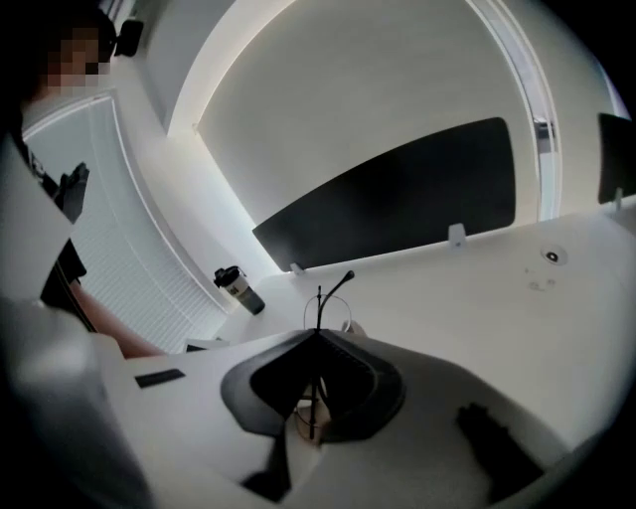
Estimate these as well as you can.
### depth from camera for the surface at (357, 233)
approximately 0.40 m

### Of the surface at (236, 321) and the surface at (404, 134), which has the smaller depth?
the surface at (404, 134)

### I'd like to know the distance between the surface at (270, 226) and the surface at (308, 147).
approximately 0.32 m

### Find the depth of the surface at (270, 226).
approximately 0.52 m

### Relative to the surface at (225, 282), how far back does the surface at (193, 177) sit?
approximately 0.14 m

### At what distance from the camera does the surface at (308, 147) appear?
approximately 0.48 m

### How far apart are the surface at (193, 177) and the surface at (225, 282) in real space, point to point?
approximately 0.63 m

### Straight-line distance, the surface at (236, 321) to the surface at (357, 233)?
approximately 0.59 m

